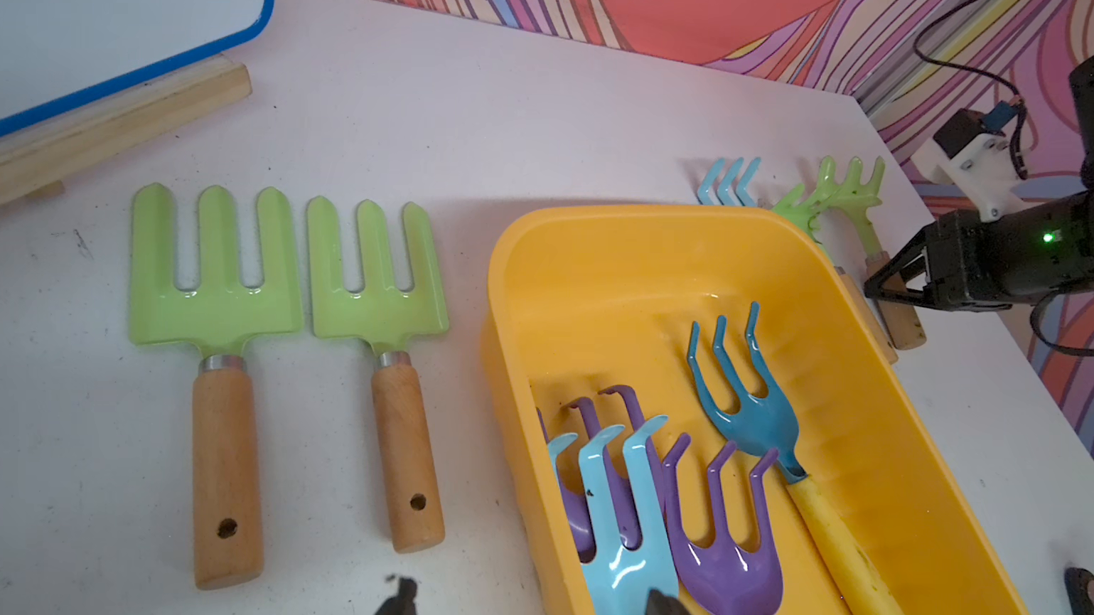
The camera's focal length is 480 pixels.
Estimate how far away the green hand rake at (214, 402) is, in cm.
22.0
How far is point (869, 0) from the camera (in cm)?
55.5
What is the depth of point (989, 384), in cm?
46.4
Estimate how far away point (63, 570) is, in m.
0.17
